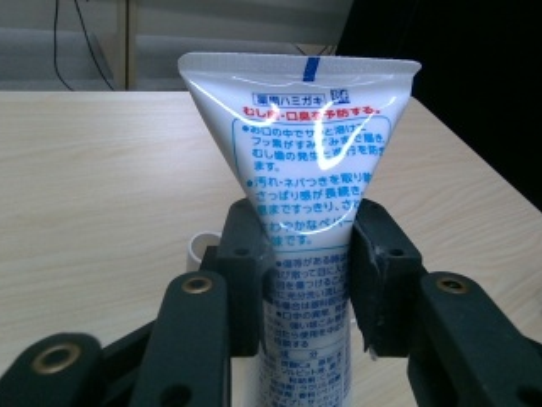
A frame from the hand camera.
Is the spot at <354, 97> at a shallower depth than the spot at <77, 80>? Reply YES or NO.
YES
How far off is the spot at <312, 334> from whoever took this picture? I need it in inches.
3.5 inches
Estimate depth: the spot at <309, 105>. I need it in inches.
3.4 inches
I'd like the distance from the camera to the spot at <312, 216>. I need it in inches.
3.4 inches
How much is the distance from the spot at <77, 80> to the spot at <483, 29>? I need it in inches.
54.1 inches
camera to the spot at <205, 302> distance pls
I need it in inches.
2.6 inches
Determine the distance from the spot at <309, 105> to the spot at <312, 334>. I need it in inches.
2.2 inches
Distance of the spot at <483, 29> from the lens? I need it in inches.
41.7 inches
